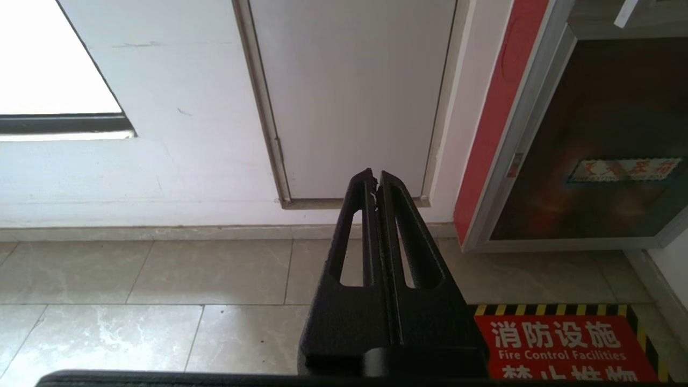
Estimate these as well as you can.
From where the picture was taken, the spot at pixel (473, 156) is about 108.2 cm away.
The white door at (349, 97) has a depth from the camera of 102.7 cm.
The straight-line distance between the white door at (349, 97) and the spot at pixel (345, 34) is 17.9 cm.
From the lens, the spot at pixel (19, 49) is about 98.5 cm away.
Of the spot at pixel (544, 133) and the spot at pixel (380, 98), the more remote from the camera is the spot at pixel (380, 98).
